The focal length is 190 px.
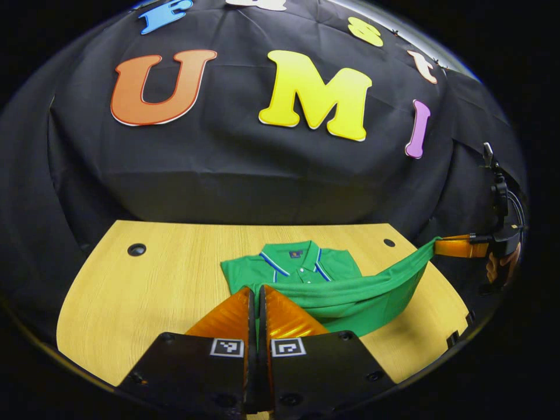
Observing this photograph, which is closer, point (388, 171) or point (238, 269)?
point (238, 269)

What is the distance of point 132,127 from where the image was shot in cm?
32.0

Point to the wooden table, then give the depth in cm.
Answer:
[150,291], 25.9 cm

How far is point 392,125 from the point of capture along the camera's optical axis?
0.492 meters

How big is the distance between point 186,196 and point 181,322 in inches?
14.25

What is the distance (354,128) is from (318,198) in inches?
10.67

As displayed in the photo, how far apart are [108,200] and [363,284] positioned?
656 millimetres

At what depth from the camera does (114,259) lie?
0.288 meters

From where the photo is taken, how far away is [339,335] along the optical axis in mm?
66

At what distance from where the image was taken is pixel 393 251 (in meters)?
0.536

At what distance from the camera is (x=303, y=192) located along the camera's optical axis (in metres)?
0.542

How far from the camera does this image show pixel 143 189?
40.7 cm

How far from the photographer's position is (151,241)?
0.389 metres

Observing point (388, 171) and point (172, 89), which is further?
point (388, 171)

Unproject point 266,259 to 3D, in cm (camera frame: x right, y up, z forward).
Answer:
(-2.9, -13.2, 41.9)

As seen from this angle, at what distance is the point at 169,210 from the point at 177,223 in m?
0.051

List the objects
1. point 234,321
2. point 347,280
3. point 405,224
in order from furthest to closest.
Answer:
1. point 405,224
2. point 347,280
3. point 234,321

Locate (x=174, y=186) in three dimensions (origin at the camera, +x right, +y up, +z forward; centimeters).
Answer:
(-27.9, 7.3, 43.4)
